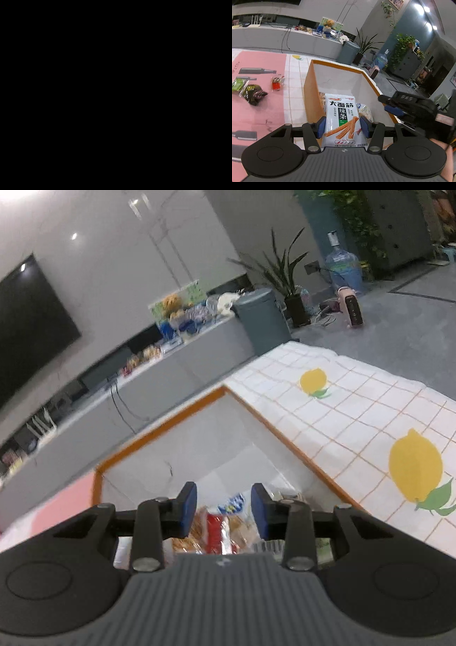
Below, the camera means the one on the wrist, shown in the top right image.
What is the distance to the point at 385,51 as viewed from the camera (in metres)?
2.193

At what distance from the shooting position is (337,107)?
147 mm

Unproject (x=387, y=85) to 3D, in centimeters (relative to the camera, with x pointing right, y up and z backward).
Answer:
(83.4, 14.9, -191.6)

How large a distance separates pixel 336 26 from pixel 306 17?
50.3 centimetres

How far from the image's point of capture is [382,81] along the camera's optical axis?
75.58 inches

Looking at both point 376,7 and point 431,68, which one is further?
point 431,68

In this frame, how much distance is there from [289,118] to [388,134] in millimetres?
245

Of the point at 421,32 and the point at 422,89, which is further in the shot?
the point at 422,89

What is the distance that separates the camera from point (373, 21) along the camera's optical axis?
1.562 meters

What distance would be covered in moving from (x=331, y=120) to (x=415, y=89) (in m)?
3.864

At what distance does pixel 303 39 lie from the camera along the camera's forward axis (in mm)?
1202

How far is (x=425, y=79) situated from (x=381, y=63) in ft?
11.163

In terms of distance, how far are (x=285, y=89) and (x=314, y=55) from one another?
1307 mm

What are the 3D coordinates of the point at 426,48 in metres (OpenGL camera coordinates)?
(2.854, 1.589, -2.573)

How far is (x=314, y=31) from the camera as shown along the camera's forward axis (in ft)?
4.570

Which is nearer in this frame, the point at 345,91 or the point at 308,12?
the point at 345,91

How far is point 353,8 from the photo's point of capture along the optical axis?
4.219 ft

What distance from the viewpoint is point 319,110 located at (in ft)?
0.623

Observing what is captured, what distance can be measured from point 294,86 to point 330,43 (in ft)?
4.248

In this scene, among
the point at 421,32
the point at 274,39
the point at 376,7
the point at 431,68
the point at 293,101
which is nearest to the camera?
the point at 293,101

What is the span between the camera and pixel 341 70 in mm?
364

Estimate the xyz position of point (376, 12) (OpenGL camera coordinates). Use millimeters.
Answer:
(589, 1490, -1429)

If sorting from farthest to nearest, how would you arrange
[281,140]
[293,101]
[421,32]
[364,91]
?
1. [421,32]
2. [364,91]
3. [293,101]
4. [281,140]
